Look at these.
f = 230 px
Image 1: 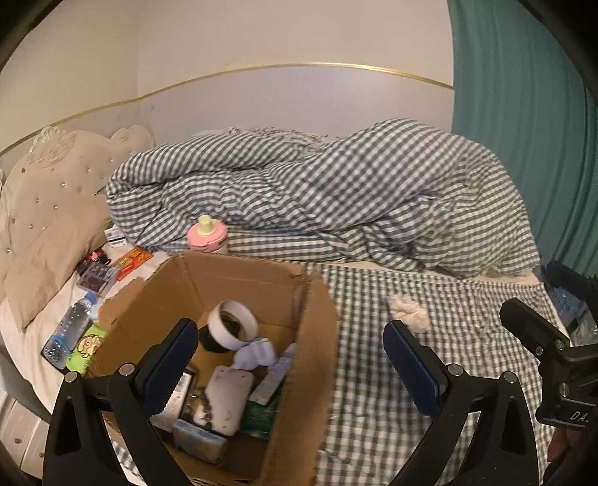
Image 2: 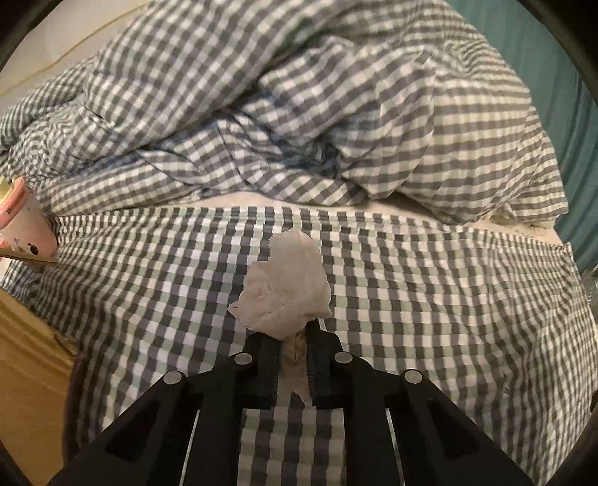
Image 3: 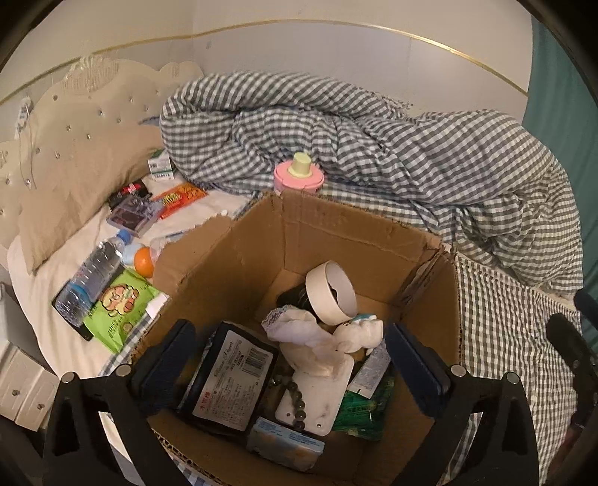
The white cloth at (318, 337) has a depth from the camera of 0.249 m.
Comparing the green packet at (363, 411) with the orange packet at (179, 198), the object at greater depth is the orange packet.
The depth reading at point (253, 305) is 0.315 m.
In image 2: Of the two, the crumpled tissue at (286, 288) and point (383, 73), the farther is point (383, 73).
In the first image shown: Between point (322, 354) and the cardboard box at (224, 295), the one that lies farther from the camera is the cardboard box at (224, 295).
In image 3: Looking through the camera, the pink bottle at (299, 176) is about 0.350 m away.
